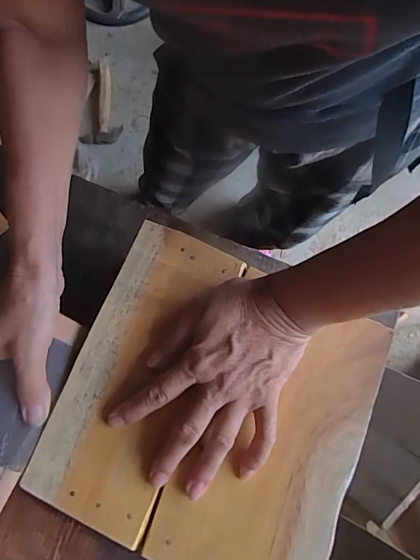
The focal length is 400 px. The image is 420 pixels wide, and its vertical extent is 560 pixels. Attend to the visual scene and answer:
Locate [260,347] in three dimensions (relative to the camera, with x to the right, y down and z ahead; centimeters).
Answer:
(3.6, 4.7, 30.6)

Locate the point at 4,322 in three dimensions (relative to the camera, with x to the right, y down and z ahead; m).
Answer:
(-0.153, 0.030, 0.294)

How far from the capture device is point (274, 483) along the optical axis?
1.049 ft

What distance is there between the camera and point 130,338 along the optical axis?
1.094 feet

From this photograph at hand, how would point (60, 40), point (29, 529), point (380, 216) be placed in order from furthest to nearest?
point (380, 216) > point (29, 529) > point (60, 40)

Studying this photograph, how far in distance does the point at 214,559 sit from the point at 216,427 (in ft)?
0.301

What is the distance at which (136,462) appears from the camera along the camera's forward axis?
0.318 metres

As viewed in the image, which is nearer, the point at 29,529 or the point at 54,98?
the point at 54,98

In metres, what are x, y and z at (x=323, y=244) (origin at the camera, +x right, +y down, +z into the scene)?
(0.333, -0.114, 1.216)

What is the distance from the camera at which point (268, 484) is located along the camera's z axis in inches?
12.55

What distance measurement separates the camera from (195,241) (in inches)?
13.87

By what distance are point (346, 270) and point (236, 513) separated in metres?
0.193

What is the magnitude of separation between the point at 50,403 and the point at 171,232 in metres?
0.169

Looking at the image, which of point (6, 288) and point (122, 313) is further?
point (122, 313)

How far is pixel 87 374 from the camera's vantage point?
328 mm

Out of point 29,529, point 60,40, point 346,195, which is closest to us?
point 60,40

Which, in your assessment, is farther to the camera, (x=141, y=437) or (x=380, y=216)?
(x=380, y=216)

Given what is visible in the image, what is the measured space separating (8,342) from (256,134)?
29.5 cm

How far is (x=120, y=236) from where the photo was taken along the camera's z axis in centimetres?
43.5

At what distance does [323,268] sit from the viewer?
11.17 inches

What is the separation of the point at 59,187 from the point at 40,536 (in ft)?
0.990

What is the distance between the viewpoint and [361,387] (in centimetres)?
33.5

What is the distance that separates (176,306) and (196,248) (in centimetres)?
5.4
